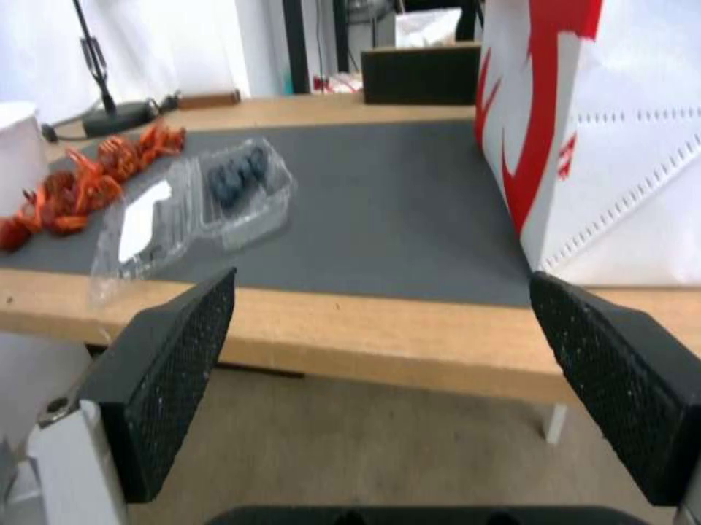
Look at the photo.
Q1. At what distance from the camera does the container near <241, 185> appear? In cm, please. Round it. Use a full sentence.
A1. Looking through the camera, the container near <241, 185> is about 45 centimeters away.

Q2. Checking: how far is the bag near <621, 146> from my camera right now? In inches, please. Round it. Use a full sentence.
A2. From the lens, the bag near <621, 146> is about 9 inches away.

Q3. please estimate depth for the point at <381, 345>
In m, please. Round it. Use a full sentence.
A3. The range from the camera to the point at <381, 345> is 0.25 meters.

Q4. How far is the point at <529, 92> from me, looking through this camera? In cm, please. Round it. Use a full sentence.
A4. From the lens, the point at <529, 92> is about 28 centimeters away.

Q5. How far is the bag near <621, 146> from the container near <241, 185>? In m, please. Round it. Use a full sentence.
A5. The direct distance between the bag near <621, 146> and the container near <241, 185> works out to 0.39 meters.

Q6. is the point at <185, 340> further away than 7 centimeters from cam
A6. Yes.

